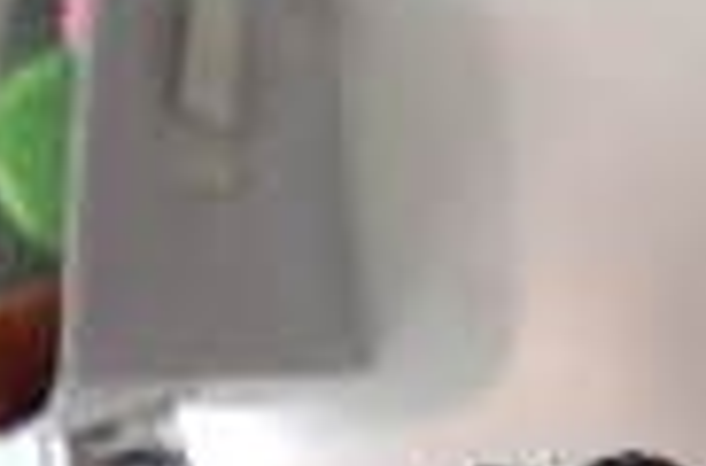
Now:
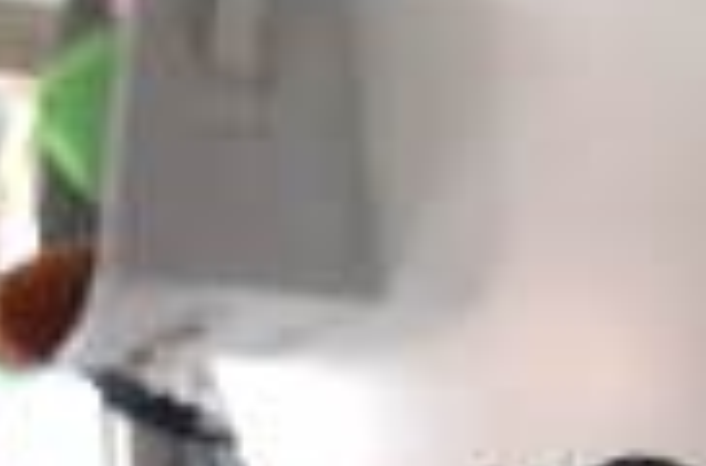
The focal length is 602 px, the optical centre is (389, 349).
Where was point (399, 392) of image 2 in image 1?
[381, 459]
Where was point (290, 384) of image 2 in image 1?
[257, 434]
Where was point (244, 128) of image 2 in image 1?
[217, 174]
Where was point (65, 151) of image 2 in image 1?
[13, 193]
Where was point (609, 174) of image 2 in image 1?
[627, 257]
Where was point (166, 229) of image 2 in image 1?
[132, 299]
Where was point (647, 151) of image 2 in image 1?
[672, 236]
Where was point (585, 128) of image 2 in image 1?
[602, 201]
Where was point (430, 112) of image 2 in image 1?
[422, 160]
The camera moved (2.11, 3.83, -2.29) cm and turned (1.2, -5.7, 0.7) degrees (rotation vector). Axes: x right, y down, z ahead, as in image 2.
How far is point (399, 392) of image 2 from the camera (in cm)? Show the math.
Match in image 1: (381, 459)
Lens distortion: small
Without the rotation = (381, 459) rotated by (-1.2, 5.7, -0.7) degrees = (443, 472)
Shift in y = 472 - 392 = 80 px
Pixels from centre = 472 - 349 = 123 px
Depth = (focal length · move down - pixels from centre · move ahead) / shift = (602 · 3.83 - 123 · (-2.29)) / 80 = (2305.66 - (-281.67)) / 80 = 2587.33 / 80 = 32.3 cm
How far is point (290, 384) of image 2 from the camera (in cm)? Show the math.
Match in image 1: (257, 434)
Lens distortion: small
Without the rotation = (257, 434) rotated by (-1.2, 5.7, -0.7) degrees = (319, 447)
Shift in y = 447 - 384 = 63 px
Pixels from centre = 447 - 349 = 98 px
Depth = (focal length · move down - pixels from centre · move ahead) / shift = (602 · 3.83 - 98 · (-2.29)) / 63 = (2305.66 - (-224.42)) / 63 = 2530.08 / 63 = 40.2 cm
